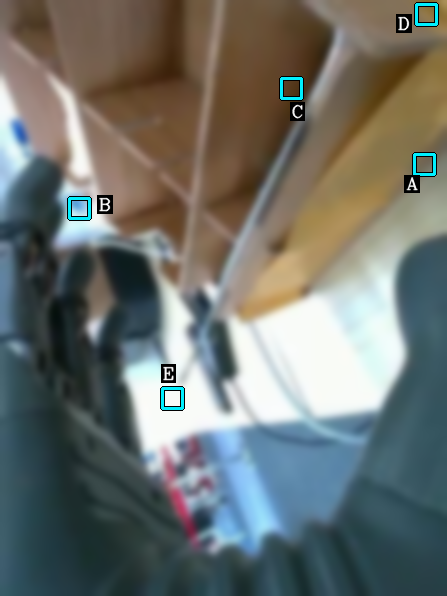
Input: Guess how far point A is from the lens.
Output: 150 millimeters
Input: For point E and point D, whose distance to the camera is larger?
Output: point E
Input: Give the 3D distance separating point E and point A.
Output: 1354 millimeters
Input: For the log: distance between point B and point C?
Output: 752 millimeters
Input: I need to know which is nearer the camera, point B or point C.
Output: point C
